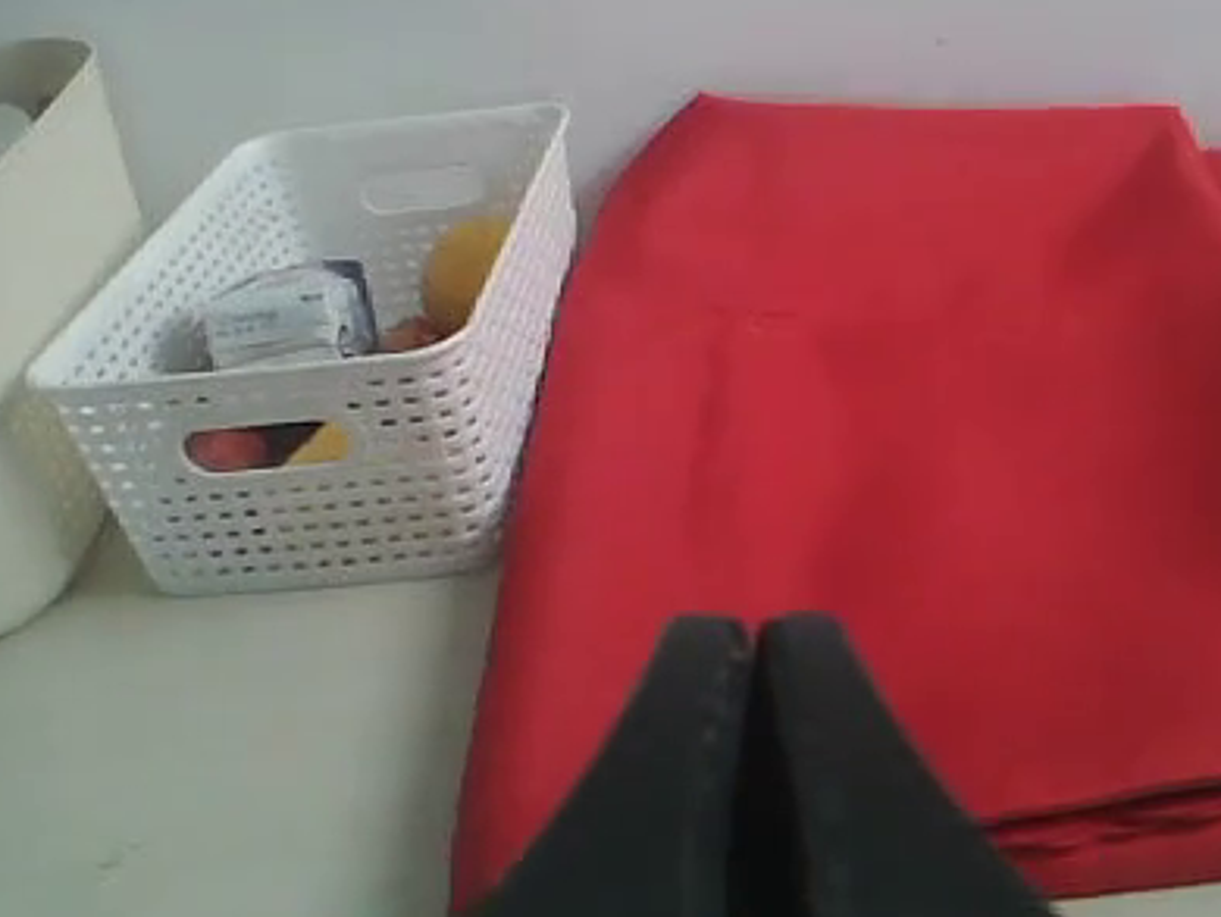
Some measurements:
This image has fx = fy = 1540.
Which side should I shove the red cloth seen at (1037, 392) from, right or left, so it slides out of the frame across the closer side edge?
Left.

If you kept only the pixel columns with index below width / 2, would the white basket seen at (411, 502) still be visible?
Yes.

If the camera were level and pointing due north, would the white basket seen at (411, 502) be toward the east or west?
West.

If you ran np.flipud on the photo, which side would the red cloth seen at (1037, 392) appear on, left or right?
Right.

